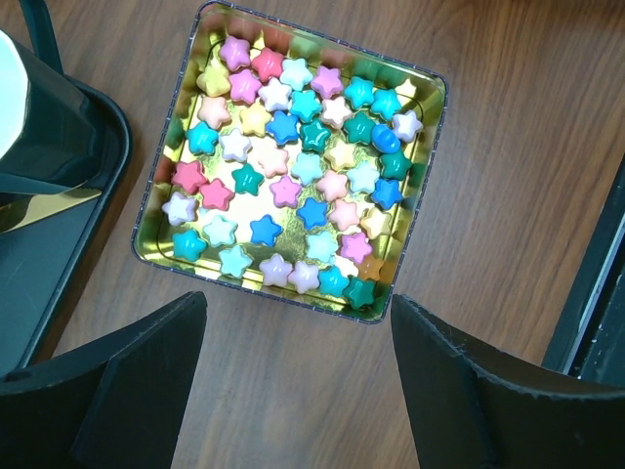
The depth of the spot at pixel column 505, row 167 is 31 centimetres.
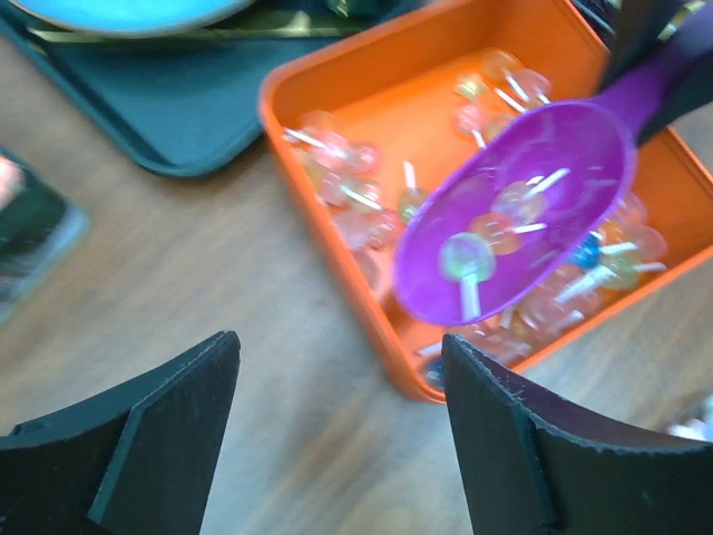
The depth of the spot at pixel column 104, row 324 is 23 centimetres.
